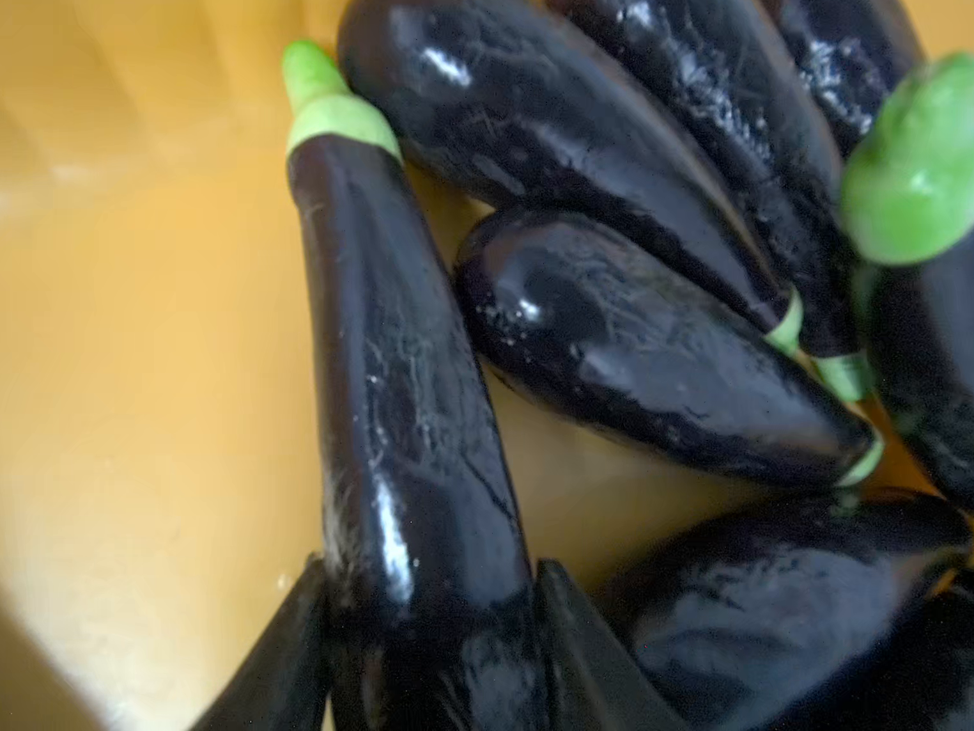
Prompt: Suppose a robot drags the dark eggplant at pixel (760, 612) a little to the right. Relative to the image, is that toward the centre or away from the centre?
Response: Away from the centre

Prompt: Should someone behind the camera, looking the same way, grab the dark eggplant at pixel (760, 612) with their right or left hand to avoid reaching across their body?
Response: Right

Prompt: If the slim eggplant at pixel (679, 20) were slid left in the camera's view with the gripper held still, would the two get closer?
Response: Yes

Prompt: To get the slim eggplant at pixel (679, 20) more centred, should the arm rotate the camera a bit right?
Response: Yes

